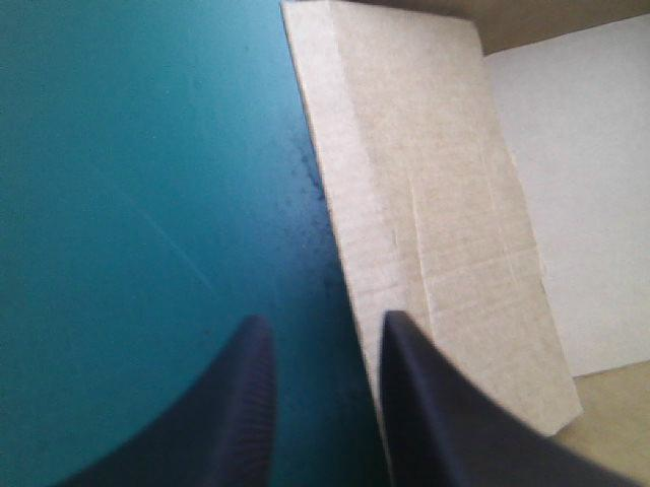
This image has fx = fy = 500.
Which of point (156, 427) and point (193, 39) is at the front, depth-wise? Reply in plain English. It's point (156, 427).
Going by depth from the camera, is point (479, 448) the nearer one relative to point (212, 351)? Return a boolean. true
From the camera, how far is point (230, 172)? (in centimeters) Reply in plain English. About 27.5cm.
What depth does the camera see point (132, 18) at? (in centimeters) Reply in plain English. I'd say 28.4cm.
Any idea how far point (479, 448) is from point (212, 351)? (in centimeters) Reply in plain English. It comes to 22.3cm.
